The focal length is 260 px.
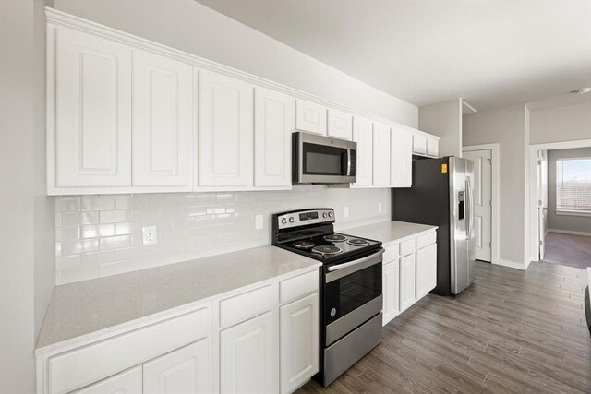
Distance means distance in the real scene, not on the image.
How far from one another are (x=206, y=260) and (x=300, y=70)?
2004mm

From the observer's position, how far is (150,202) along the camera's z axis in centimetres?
168

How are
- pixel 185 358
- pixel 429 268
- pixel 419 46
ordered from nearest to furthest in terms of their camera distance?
pixel 185 358
pixel 419 46
pixel 429 268

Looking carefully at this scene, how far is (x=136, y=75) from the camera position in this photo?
136 cm

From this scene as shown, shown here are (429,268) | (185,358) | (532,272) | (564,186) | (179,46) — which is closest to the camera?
(185,358)

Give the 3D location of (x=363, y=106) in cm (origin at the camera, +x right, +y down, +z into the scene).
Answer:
(87, -116, 338)

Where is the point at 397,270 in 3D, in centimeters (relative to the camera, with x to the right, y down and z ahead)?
(104, 76, 269)

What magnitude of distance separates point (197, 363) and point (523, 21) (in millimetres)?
3359

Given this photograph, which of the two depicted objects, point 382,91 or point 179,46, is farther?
point 382,91

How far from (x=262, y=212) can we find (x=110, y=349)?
139 centimetres

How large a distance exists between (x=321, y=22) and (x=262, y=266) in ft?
6.49

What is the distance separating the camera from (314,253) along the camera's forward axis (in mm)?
1958

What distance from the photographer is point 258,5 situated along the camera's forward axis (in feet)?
6.34

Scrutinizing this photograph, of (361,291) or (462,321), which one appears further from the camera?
(462,321)

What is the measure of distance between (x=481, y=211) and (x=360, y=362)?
4.07 meters

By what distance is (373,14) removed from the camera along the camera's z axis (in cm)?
205

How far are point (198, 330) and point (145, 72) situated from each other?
136 cm

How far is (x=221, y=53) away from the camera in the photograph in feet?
6.70

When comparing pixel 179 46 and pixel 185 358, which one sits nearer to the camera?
pixel 185 358

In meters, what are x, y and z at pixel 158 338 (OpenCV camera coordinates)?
(-0.61, 0.62, 1.16)

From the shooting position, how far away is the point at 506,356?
221 cm

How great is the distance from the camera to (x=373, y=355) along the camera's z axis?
2.23m

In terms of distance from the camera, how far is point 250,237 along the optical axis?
2180mm
